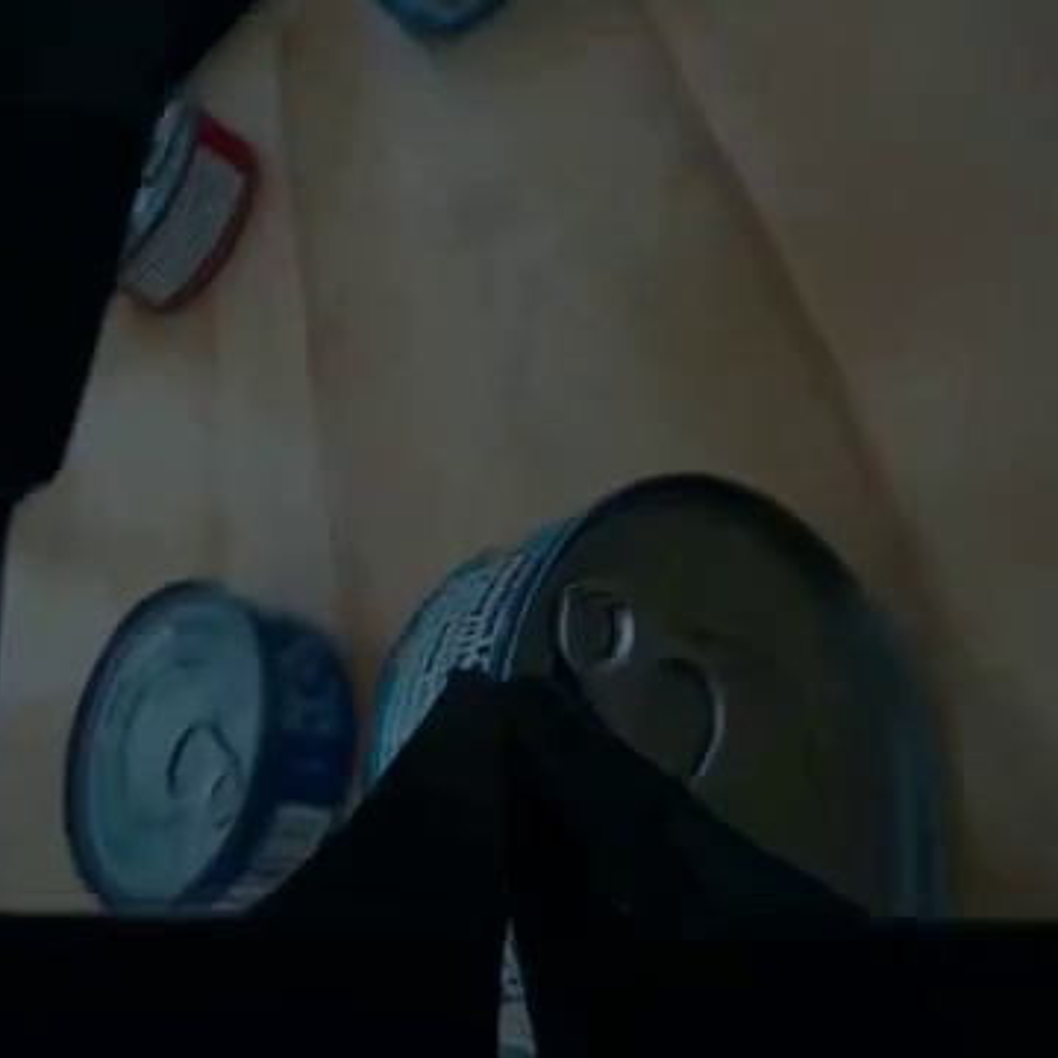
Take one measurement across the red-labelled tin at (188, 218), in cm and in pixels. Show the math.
Actual span: about 7.3 cm
Edge pixels: (162, 310), (216, 120)
Span in pixels = sqrt((216 - 162)^2 + (310 - 120)^2) = 198 px
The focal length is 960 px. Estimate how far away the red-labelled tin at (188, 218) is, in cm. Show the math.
Depth = focal length * actual span / span in pixels = 960 * 7.3 / 198 = 35.4 cm
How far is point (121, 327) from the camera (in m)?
0.388
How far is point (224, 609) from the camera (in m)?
0.234
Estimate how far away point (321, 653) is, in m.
0.244
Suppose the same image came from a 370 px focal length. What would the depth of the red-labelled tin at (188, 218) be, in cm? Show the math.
Depth = focal length * actual span / span in pixels = 370 * 7.3 / 198 = 13.6 cm
